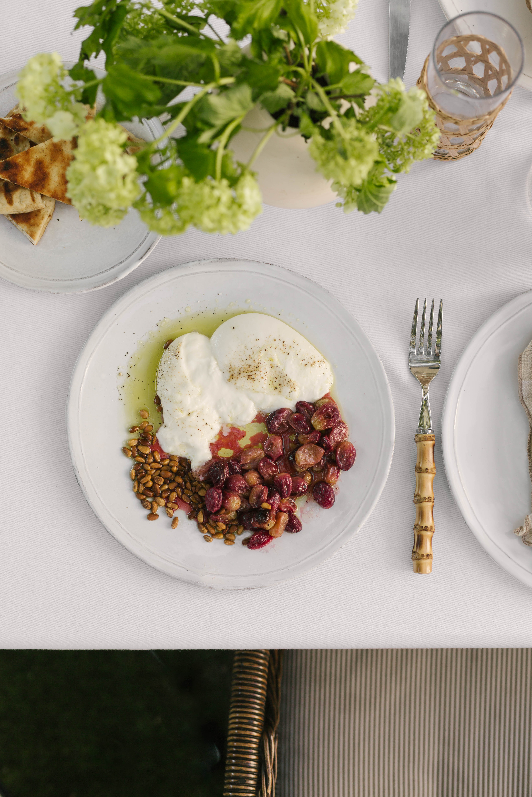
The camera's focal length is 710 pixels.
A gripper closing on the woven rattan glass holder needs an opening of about 6.5cm.
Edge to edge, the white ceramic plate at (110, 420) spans 25.5cm.
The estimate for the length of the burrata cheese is 12.8cm.
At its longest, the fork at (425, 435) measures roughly 21.4cm.
